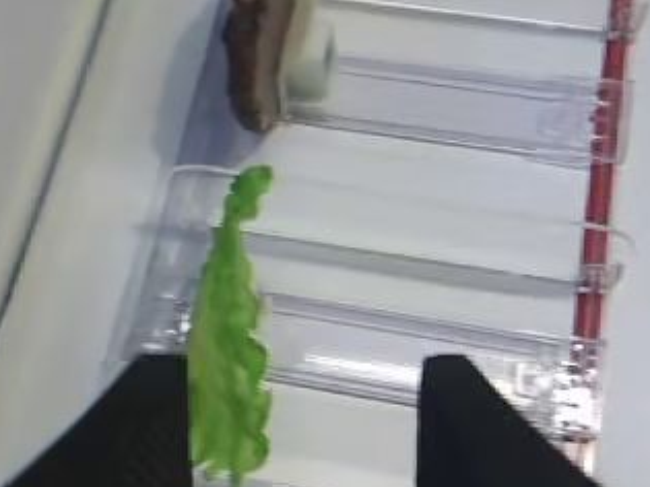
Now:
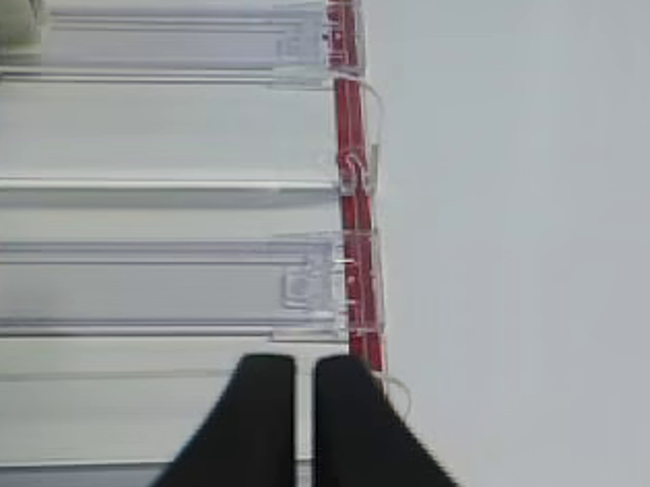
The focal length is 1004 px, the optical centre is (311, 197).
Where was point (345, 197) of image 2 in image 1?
[582, 294]
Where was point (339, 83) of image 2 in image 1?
[596, 166]
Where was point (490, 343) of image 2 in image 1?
out of view
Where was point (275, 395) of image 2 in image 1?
on the gripper
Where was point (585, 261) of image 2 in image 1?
out of view
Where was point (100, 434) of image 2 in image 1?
out of view
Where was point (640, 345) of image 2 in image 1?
out of view
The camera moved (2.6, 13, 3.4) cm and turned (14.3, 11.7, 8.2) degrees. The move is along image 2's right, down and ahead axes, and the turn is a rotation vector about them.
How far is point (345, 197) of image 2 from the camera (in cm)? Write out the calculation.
In image 1: (582, 294)
Lens distortion: small
Corrected for the turn = (582, 294) rotated by (-14.3, -11.7, -8.2) degrees = (408, 524)
Parallax in y = 524 - 197 = 327 px
Pixels from centre = 524 - 197 = 327 px
Depth = (focal length × move down - pixels from centre × move ahead) / parallax = (1004 × 13 - 327 × 3.4) / 327 = (13052 - 1111.8) / 327 = 11940.2 / 327 = 36.5 cm
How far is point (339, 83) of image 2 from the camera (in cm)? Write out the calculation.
In image 1: (596, 166)
Lens distortion: small
Corrected for the turn = (596, 166) rotated by (-14.3, -11.7, -8.2) degrees = (398, 391)
Parallax in y = 391 - 83 = 308 px
Pixels from centre = 391 - 197 = 194 px
Depth = (focal length × move down - pixels from centre × move ahead) / parallax = (1004 × 13 - 194 × 3.4) / 308 = (13052 - 659.6) / 308 = 12392.4 / 308 = 40.2 cm
